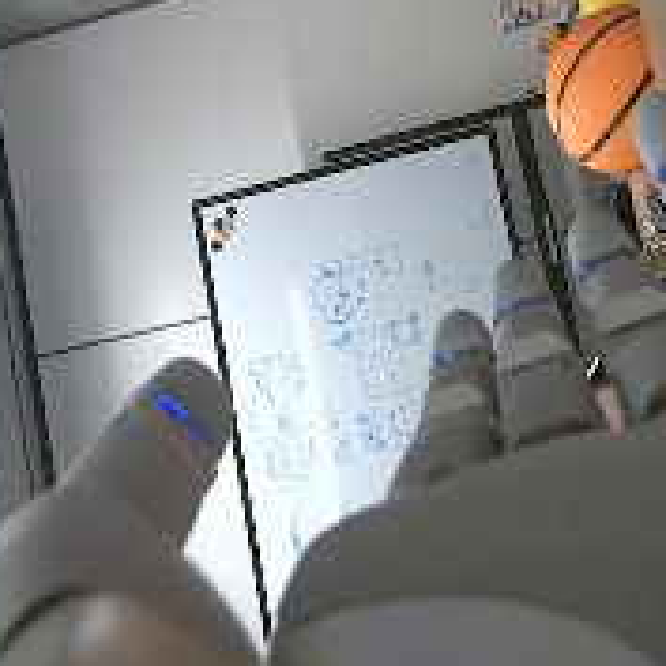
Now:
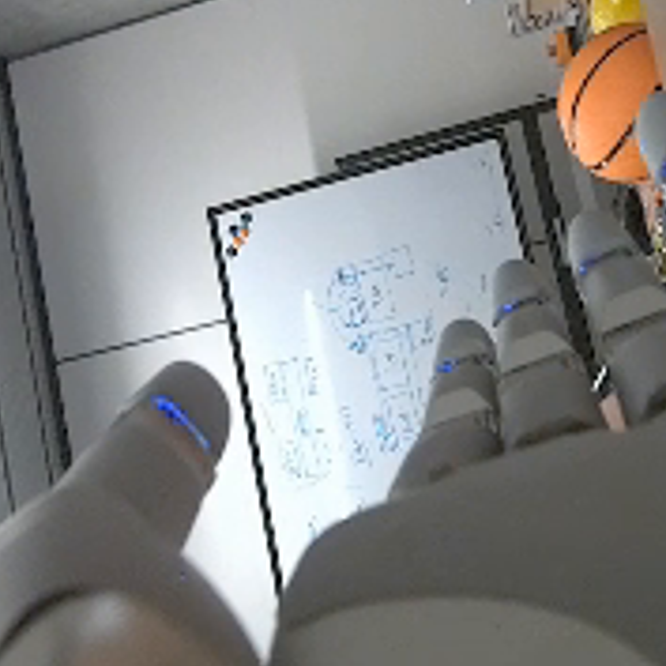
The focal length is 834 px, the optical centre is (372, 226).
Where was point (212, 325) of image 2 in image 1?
[194, 321]
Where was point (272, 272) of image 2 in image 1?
[257, 268]
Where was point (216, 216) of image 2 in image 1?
[201, 209]
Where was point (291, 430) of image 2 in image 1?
[275, 428]
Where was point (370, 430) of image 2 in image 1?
[355, 429]
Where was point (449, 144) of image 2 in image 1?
[436, 141]
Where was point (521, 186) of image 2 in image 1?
[509, 180]
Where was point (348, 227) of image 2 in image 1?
[334, 222]
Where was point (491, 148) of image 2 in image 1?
[478, 144]
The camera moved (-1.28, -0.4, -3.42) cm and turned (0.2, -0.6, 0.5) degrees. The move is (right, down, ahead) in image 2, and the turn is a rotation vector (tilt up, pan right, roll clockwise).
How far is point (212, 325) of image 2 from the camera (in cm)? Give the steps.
In image 1: (194, 321)
Lens distortion: small, but non-square pixels can throw off triangulation
Estimated depth: about 233.4 cm
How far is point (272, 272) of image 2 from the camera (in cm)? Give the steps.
In image 1: (257, 268)
Lens distortion: small
Corrected for the turn = (257, 268) rotated by (-0.2, 0.6, -0.5) degrees = (266, 272)
Shift in x = 266 - 272 = -6 px, too small to triangulate
Estimated depth: about 203.0 cm
